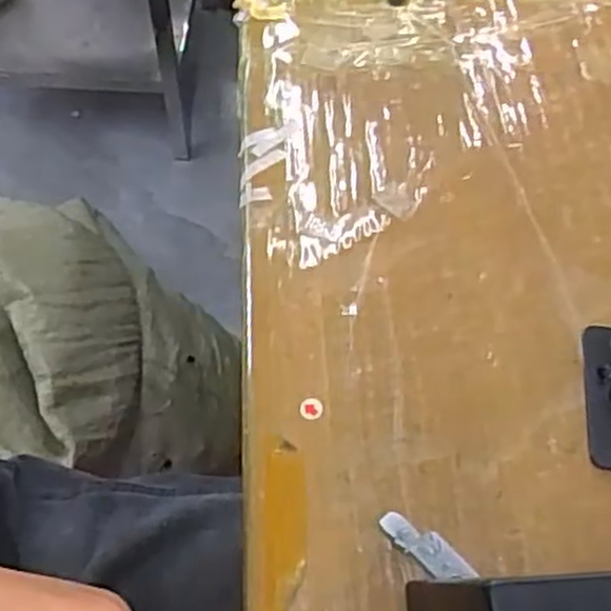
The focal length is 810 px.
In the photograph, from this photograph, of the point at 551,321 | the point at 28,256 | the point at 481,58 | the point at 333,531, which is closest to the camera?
the point at 333,531

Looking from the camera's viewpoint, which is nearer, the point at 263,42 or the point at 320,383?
the point at 320,383

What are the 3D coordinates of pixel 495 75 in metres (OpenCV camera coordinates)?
(0.066, -0.080, 0.281)

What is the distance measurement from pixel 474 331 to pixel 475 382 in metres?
0.016

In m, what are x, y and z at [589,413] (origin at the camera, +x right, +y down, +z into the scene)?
(0.074, 0.028, 0.216)

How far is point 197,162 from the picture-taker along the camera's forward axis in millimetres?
1293

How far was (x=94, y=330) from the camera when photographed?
0.765m

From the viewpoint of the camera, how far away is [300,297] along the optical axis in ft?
0.776

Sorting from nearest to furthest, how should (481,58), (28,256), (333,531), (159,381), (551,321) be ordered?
(333,531) < (551,321) < (481,58) < (28,256) < (159,381)

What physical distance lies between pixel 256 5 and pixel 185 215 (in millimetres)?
945

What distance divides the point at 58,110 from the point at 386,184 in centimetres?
119.8

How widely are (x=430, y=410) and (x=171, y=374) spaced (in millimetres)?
662

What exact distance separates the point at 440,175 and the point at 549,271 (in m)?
0.045

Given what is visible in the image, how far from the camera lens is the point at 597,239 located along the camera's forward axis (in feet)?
0.804

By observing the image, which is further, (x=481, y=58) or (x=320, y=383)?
(x=481, y=58)

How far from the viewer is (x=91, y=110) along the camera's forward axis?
1324mm

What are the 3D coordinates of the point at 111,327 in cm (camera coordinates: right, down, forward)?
(-18.9, 2.0, 78.5)

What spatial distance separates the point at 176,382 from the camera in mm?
859

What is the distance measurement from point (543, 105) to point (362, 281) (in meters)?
0.093

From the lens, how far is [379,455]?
0.696 ft

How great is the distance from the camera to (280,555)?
0.201m

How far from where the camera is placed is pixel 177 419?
2.803 ft
